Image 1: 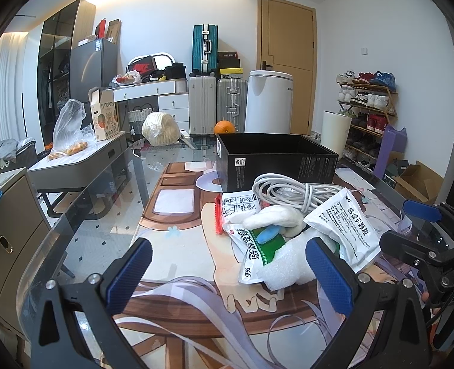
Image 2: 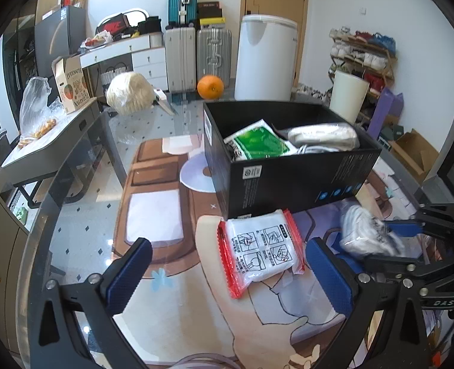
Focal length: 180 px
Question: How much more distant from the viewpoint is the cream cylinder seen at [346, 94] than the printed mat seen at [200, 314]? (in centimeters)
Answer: approx. 18.6 centimetres

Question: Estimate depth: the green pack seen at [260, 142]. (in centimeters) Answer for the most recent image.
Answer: approx. 18.0 centimetres

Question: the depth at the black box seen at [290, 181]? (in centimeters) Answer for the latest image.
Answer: approx. 13.6 centimetres

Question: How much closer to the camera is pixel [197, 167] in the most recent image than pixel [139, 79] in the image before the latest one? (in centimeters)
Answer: 143.2 centimetres

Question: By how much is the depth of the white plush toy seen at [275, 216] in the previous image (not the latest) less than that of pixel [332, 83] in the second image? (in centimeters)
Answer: 145.6 centimetres

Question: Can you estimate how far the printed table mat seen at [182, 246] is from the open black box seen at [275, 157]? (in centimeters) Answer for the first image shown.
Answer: approx. 15.4 centimetres

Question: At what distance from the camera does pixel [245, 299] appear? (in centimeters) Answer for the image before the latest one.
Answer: approx. 12.9 centimetres

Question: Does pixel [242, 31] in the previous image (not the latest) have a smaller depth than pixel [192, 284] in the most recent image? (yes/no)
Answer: no

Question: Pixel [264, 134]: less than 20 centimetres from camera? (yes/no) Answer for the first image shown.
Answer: no

